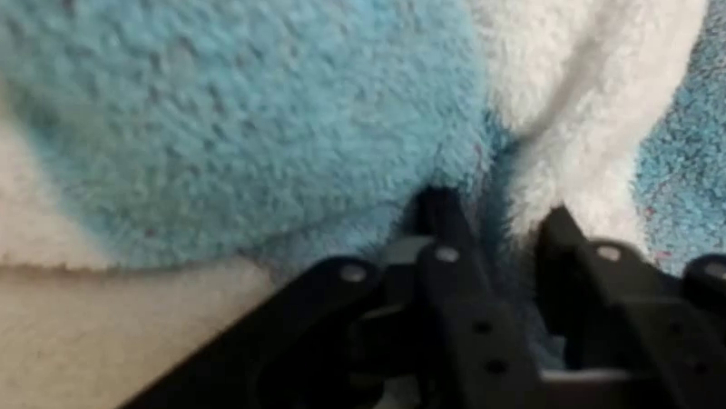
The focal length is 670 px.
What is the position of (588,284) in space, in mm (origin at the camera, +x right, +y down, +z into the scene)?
(40, 14, 119)

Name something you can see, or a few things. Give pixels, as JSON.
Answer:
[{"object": "cloth", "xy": [279, 94]}]

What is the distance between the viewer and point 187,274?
140 millimetres

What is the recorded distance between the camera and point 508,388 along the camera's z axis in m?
0.09

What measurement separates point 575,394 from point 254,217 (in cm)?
6.9

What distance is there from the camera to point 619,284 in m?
0.12

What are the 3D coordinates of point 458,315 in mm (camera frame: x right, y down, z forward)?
(14, 17, 101)

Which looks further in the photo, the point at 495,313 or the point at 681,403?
the point at 495,313

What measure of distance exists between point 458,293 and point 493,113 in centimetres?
4.9

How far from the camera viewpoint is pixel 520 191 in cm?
14.4

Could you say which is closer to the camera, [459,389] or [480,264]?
[459,389]

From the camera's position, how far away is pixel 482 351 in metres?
0.09

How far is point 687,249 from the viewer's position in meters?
0.17

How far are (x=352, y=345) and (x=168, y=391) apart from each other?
0.119 ft

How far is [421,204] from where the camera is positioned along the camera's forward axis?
14.9 centimetres

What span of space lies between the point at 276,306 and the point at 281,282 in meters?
0.03

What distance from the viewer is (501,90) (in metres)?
0.14
